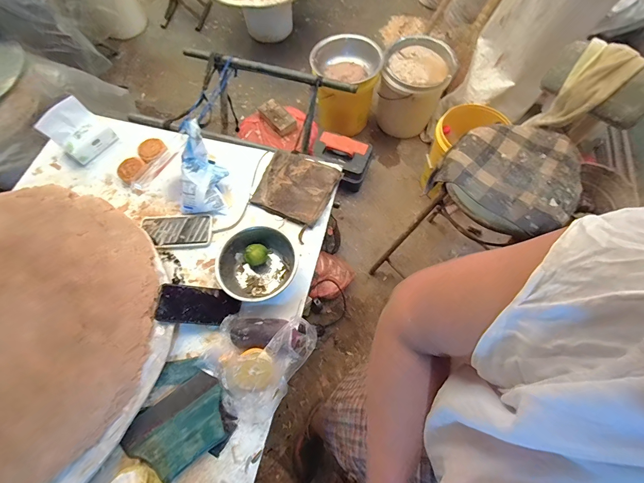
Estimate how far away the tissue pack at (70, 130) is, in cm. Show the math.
Edges: (48, 108), (101, 153)
Real size: about 17.4 cm
Size in pixels = sqrt((101 - 48)^2 + (153 - 108)^2) = 70 px
Focal length: about 320 px
Depth = focal length * real size / size in pixels = 320 * 17.4 / 70 = 79.5 cm
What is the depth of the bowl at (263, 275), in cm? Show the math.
Edges: (215, 264), (297, 264)
Real size: about 17.5 cm
Size in pixels = 297 - 215 = 82 px
Depth = focal length * real size / size in pixels = 320 * 17.5 / 82 = 68.3 cm
